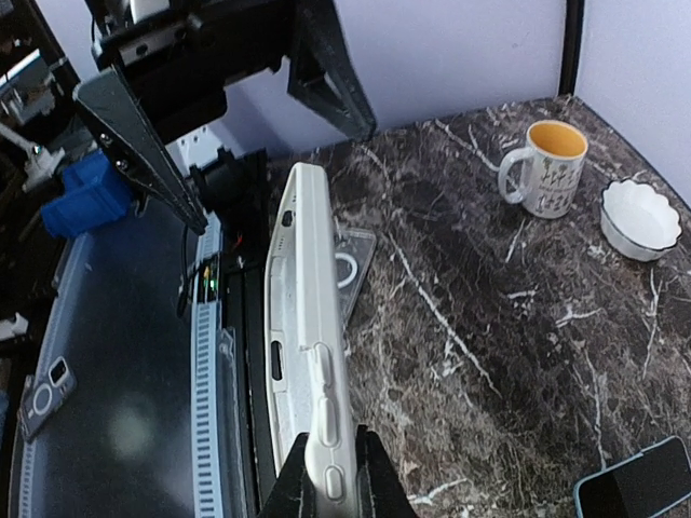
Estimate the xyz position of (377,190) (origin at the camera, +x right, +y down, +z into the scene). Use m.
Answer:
(0.068, -0.113, 0.595)

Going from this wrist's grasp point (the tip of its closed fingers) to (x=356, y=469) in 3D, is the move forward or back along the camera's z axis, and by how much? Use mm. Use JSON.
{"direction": "back", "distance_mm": 20}

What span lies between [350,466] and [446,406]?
0.337m

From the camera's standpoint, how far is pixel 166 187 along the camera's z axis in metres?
0.127

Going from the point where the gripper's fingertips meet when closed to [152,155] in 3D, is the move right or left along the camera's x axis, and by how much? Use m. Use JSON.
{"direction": "left", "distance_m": 0.070}

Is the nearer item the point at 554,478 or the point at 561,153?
the point at 554,478

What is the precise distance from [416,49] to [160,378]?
0.712 meters

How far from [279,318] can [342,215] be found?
1.368 ft

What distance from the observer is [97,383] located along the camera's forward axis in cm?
47.6

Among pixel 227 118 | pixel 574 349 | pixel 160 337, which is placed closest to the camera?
pixel 574 349

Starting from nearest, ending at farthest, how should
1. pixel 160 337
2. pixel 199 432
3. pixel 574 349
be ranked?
pixel 574 349, pixel 199 432, pixel 160 337

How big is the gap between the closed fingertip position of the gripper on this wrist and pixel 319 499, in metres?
0.030

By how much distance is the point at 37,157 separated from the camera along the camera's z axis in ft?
3.065

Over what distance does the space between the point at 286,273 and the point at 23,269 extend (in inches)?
37.59

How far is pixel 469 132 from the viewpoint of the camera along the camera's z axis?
64.3 centimetres

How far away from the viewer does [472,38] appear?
1.999 ft

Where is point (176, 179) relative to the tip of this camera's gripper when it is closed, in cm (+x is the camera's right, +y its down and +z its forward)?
(-6.0, -8.2, 3.4)

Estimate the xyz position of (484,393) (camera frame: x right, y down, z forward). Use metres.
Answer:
(0.164, 0.147, 0.368)

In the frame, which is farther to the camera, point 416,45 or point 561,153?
point 416,45

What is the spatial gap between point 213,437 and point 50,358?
0.402 meters

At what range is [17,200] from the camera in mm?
976

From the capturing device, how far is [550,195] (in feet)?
1.458

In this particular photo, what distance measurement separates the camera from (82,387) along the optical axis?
0.476 metres

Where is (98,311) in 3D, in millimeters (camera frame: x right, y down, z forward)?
(-425, 92, 568)

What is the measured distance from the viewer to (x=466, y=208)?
0.532 metres

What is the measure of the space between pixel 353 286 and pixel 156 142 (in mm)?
384

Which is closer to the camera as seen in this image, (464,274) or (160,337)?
(464,274)
